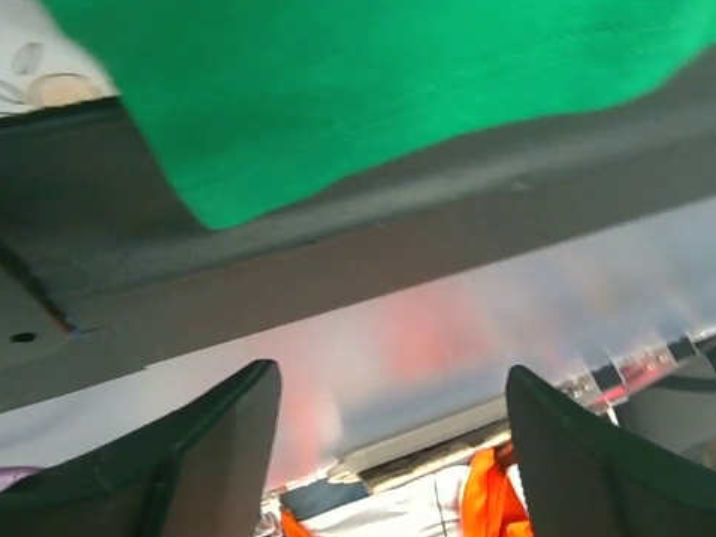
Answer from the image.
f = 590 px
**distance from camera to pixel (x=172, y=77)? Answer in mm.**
About 109 mm from the camera.

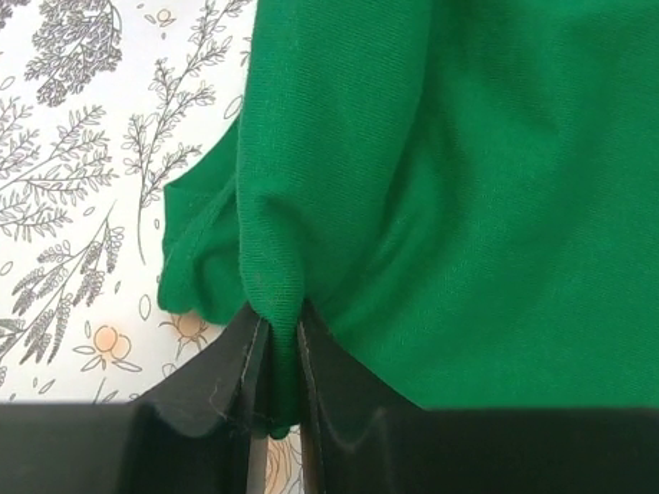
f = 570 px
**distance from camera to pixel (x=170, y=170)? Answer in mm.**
About 224 mm from the camera.

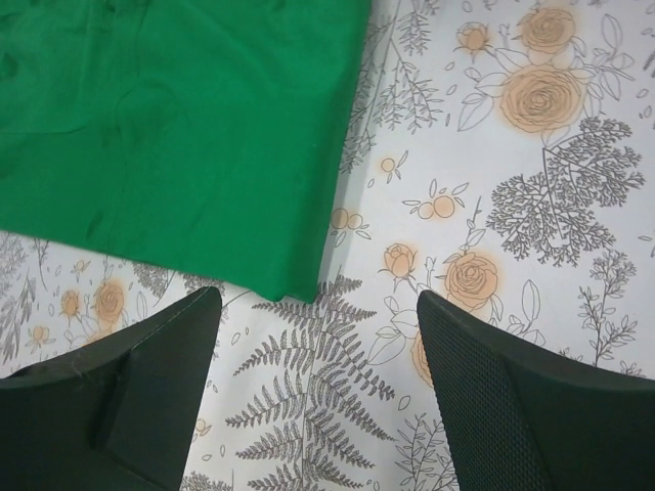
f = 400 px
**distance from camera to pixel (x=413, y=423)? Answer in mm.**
About 209 mm from the camera.

